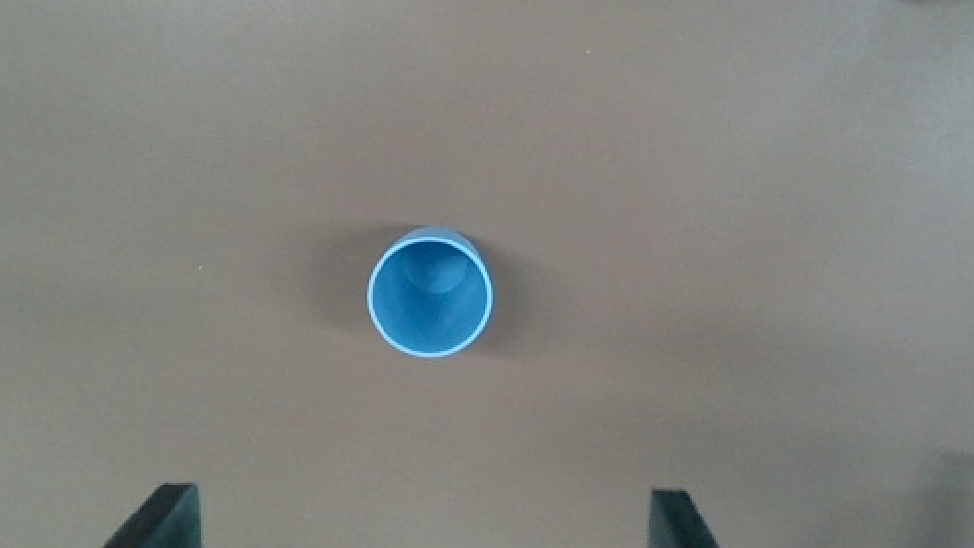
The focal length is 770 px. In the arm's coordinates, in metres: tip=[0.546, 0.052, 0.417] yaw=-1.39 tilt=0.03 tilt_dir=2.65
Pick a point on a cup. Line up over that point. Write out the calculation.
Cup: pixel (430, 290)
Spot straight below the gripper: (469, 251)
Error right in the image ≈ -0.033 m
Error up in the image ≈ -0.046 m
Image right, in the arm's axes = (cos(yaw), sin(yaw)) = (cos(-1.39), sin(-1.39)) = (0.180, -0.984)
Image up, in the arm's axes = (-sin(yaw), cos(yaw)) = (0.984, 0.180)
Move = error right × image right + error up × image up = -0.033 × (0.180, -0.984) + (-0.046) × (0.984, 0.180) = (-0.051, 0.024) m
Target = tip + move = (0.546, 0.052) + (-0.051, 0.024) = (0.495, 0.076) m
Distance to move = √((-0.051)² + 0.024²) = 0.056 m
Lined up before moving (within 0.02 m)? 0.056 ≥ 0.02, so no
